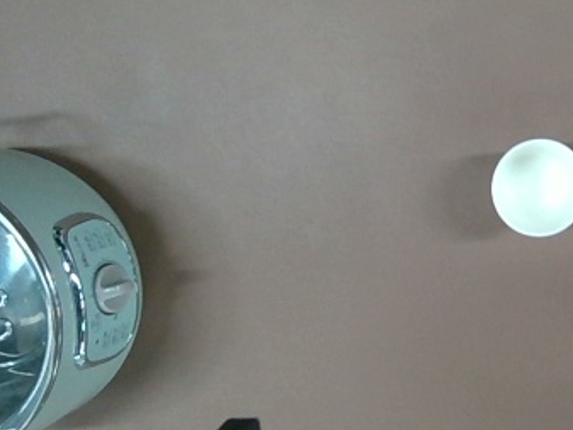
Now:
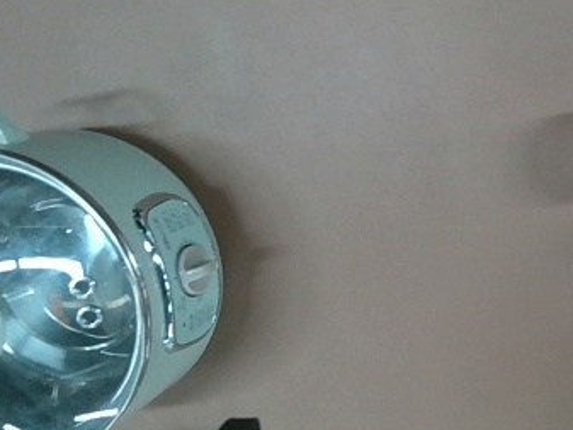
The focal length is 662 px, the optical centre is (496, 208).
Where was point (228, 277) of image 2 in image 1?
[148, 299]
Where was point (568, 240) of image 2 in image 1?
[480, 274]
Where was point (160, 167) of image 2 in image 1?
[87, 189]
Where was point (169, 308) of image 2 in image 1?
[82, 326]
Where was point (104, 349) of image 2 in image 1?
[13, 367]
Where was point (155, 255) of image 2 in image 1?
[73, 274]
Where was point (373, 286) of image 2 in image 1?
[291, 312]
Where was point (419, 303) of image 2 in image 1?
[335, 330]
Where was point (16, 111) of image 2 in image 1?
out of view
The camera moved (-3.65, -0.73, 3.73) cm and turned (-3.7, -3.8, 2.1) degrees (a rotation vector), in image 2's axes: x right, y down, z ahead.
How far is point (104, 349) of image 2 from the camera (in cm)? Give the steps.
In image 1: (13, 367)
Lens distortion: too large to triangulate
Depth by eye ≈ 50.8 cm
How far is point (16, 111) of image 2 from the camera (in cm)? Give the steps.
In image 1: out of view, so can't triangulate
Depth by eye ≈ 57.8 cm
